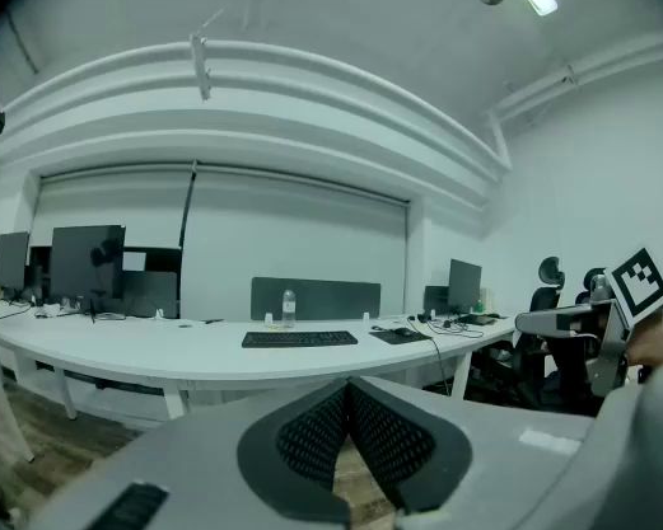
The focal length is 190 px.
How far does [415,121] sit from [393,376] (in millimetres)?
2129

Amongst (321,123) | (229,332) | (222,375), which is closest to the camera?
(222,375)

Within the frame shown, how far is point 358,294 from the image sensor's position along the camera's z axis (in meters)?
1.195

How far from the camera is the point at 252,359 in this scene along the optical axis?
0.540 metres

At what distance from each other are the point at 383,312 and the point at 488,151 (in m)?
1.559

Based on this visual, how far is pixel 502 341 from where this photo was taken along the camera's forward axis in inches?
43.65

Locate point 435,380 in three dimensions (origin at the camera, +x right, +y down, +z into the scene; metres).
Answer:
(0.973, 1.094, 1.471)

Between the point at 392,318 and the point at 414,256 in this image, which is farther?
the point at 414,256

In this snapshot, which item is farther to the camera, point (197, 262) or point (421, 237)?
point (421, 237)

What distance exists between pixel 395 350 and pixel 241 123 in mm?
1584

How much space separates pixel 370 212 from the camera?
1.591m

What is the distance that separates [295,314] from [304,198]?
0.858 meters

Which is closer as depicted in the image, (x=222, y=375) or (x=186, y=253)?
(x=222, y=375)

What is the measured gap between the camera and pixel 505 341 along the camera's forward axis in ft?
3.596

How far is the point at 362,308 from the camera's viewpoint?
1.201m

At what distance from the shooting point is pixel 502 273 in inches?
62.20

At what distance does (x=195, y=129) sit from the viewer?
104.0 centimetres

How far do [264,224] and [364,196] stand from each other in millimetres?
842

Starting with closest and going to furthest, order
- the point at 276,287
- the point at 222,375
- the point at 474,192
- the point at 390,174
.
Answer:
1. the point at 222,375
2. the point at 276,287
3. the point at 390,174
4. the point at 474,192

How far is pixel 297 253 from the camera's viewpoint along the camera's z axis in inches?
54.10

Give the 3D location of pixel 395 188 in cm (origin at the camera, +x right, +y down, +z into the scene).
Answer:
(52.3, -65.0, 151.3)

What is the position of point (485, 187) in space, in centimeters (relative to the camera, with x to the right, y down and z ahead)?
(173.2, -93.0, 174.2)

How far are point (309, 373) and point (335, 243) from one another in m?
1.083
